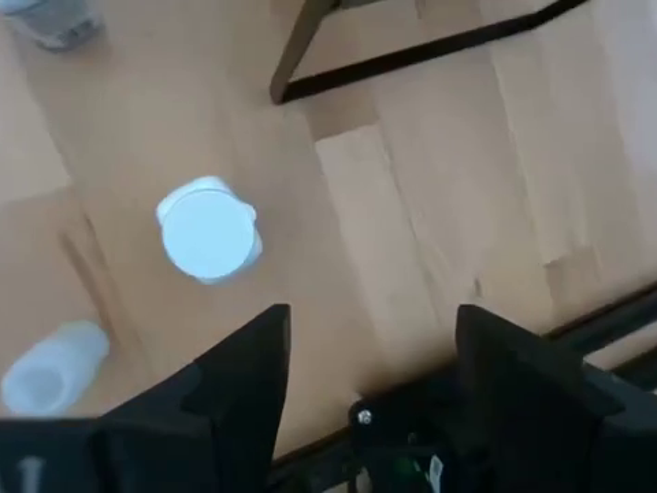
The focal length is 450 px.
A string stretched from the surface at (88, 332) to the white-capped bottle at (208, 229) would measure 5 inches.
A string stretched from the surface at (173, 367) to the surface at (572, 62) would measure 14 inches.
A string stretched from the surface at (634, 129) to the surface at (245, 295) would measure 12 inches.
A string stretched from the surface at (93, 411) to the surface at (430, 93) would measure 11 inches.
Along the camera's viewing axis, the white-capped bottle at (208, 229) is 8 inches out.
